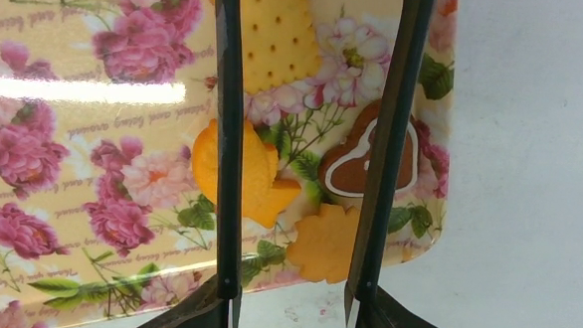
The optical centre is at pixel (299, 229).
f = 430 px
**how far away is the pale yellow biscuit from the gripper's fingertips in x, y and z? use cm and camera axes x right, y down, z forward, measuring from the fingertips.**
(-0.5, -8.8, 0.8)

